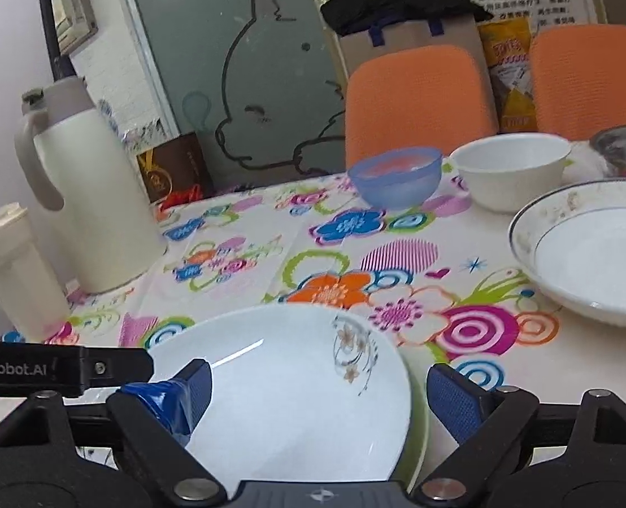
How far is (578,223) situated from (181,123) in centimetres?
180.1

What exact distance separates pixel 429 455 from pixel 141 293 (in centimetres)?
35.9

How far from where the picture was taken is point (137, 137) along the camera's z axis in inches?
75.46

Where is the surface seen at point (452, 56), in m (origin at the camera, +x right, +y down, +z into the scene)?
(0.305, -0.441, 0.826)

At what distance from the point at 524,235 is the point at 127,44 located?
1998mm

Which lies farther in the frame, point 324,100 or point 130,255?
point 324,100

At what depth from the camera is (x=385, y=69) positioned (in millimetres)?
916

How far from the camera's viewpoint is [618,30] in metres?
0.671

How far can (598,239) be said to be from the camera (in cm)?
25.6

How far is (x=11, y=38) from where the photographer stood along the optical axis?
1.758ft

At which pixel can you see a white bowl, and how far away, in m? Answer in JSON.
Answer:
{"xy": [510, 172], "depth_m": 0.296}

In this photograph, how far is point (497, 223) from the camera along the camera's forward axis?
1.076 feet

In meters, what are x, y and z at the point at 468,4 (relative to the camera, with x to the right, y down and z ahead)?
(0.430, -0.706, 0.976)

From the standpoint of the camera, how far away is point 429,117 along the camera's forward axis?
2.883 feet

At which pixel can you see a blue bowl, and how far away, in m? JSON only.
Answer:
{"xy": [394, 176], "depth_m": 0.373}

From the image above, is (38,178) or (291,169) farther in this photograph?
(291,169)

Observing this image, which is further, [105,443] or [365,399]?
[365,399]

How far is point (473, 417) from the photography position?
96 millimetres

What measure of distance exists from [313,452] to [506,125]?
1.205m
